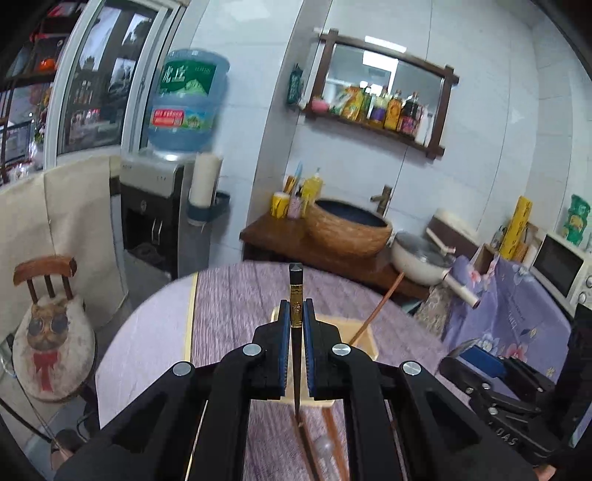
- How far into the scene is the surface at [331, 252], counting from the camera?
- 34.6 in.
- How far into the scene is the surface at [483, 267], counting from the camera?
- 40.1 in.
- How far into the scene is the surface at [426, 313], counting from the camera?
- 31.1 in.
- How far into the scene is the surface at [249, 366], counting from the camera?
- 2.7 in.
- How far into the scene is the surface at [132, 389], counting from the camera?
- 9.3 in.
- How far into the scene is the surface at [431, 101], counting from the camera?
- 33.3 in.
